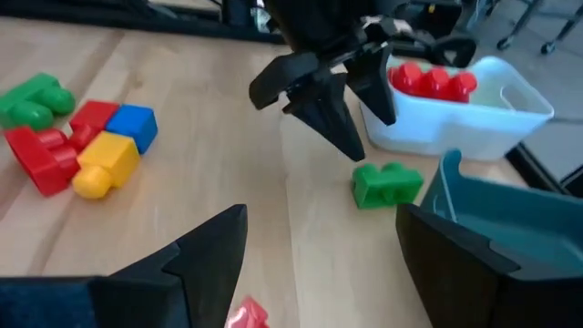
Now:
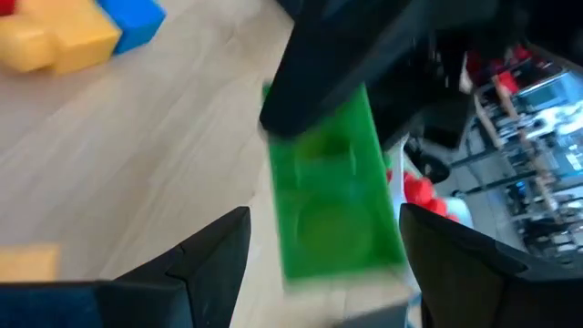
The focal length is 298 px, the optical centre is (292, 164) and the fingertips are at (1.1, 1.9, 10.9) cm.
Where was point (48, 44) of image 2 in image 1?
[105, 172]
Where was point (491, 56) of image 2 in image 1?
out of view
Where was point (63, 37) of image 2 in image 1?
[106, 163]
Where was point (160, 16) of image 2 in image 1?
[150, 112]
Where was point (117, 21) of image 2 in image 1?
[126, 133]
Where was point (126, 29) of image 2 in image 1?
[134, 134]
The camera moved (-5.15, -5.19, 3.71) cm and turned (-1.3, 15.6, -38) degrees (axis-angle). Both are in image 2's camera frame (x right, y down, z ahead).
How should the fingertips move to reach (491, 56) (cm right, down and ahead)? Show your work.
In image 1: out of view, so can't triangulate
Depth by eye ≈ 11.8 cm
Right of the camera = (x − centre x) × depth / focal length = (491 − 292) × 11.8 / 298 = 7.9 cm
Down from the camera = (y − centre y) × depth / focal length = (56 − 164) × 11.8 / 298 = -4.3 cm
From the fingertips = (right, down, depth) − fingertips = (7.9, -4.3, 11.8) − (1.1, 1.9, 10.9) = (6.8, -6.2, 0.9) cm
Between the fingers? no
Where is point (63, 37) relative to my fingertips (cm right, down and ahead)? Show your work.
In image 1: (106, 163)
Lens distortion: small
With the camera's turn undone = (106, 163) rotated by (1.3, -15.6, 38) degrees = (29, -17)
Parallax in y = -17 − 37 = -54 px
Pixels from centre = -17 − 164 = -181 px
Depth = (focal length × move down − pixels from centre × move ahead) / parallax = (298 × (-5.19) − (-181) × 3.71) / (-54) = (-1546.62 − (-671.51)) / (-54) = -875.11 / (-54) = 16.2 cm
Right of the camera ≈ -12.6 cm
Down from the camera ≈ -7.0 cm
From the fingertips = (right, down, depth) − fingertips = (-12.6, -7.0, 16.2) − (1.1, 1.9, 10.9) = (-13.7, -8.9, 5.3) cm
Between the fingers? no
